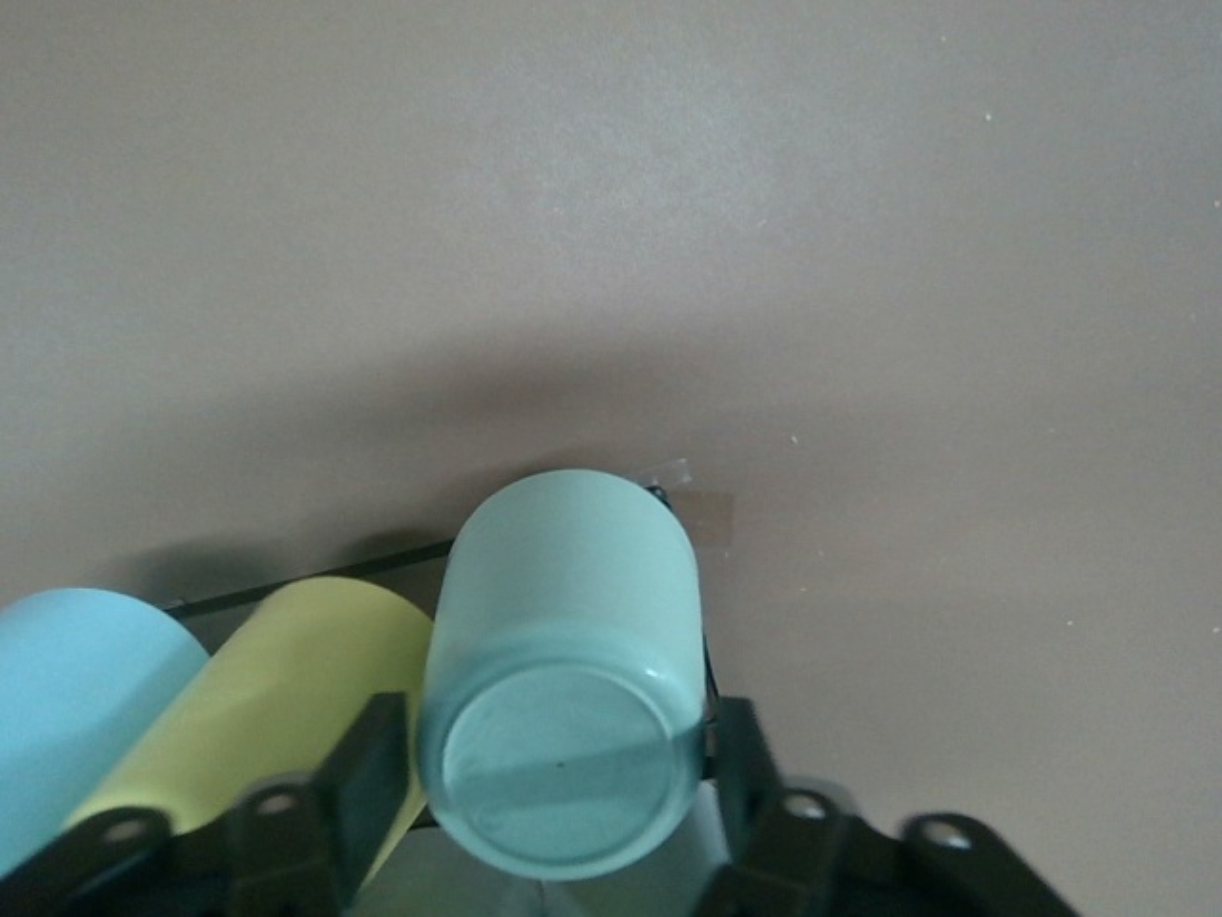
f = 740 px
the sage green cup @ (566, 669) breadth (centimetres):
5.6
